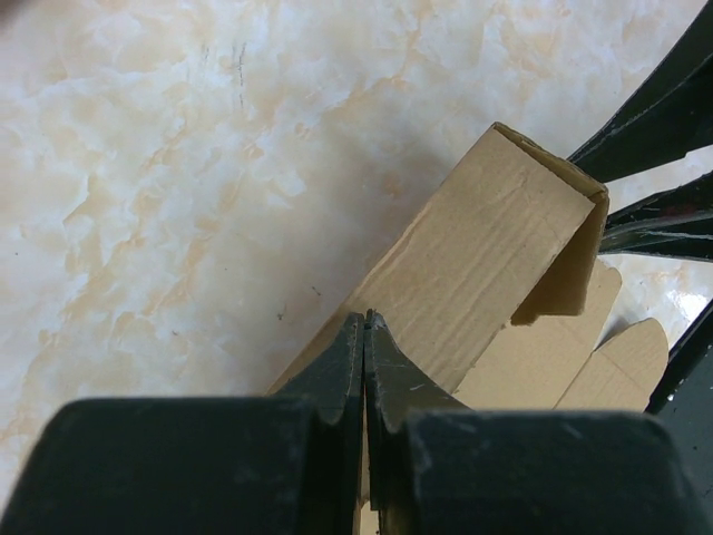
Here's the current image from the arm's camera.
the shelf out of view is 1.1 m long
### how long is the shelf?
1.1 m

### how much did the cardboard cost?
can't tell the price from a photo.

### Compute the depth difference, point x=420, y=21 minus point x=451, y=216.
0.096 meters

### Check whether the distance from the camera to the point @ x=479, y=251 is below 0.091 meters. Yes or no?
no

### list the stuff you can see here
a cardboard box with flaps, a marbled surface, dark gripper fingers at the bottom and some black parts on the right.

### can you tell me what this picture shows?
it's a close-up from a gripper's camera of an open brown cardboard box on a cream and tan marbled surface, with black gripper parts at the bottom and more black parts coming in from the right.

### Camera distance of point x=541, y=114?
0.272 meters

